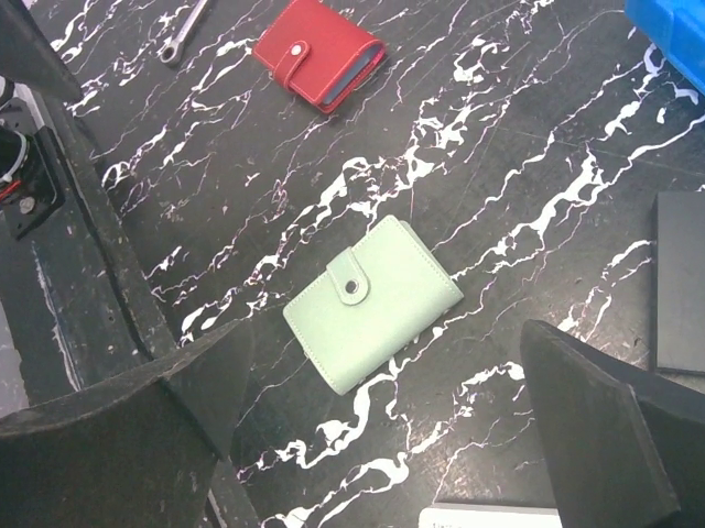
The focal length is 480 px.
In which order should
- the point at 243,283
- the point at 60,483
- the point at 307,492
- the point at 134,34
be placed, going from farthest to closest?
the point at 134,34 → the point at 243,283 → the point at 307,492 → the point at 60,483

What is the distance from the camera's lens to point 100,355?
0.44 m

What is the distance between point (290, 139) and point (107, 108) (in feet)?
0.83

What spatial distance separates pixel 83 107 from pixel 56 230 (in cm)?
14.8

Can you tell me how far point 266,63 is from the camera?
0.43 m

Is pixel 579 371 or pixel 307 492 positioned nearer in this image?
pixel 579 371

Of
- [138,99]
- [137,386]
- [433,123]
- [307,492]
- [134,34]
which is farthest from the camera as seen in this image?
[134,34]

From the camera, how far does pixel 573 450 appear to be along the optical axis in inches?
4.12

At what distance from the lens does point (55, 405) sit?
8.7 cm

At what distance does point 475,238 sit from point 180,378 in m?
0.25

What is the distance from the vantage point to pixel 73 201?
0.52 m

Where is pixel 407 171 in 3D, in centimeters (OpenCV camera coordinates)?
(4.2, -7.0, 35.7)

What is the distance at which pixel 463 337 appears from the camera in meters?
0.30

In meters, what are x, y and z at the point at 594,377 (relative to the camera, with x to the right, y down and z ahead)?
(0.050, 0.023, 0.094)

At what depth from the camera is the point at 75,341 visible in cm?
45.4

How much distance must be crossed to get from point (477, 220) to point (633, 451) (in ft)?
0.84

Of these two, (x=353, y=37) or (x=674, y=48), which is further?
(x=353, y=37)

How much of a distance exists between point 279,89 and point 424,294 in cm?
24.9

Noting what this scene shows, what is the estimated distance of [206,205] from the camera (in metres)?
0.43

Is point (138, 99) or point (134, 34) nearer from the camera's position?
point (138, 99)

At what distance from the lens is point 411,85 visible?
1.242ft

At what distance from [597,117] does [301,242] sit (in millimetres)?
231

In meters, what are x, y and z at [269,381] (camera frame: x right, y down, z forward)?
(-0.060, 0.086, 0.354)
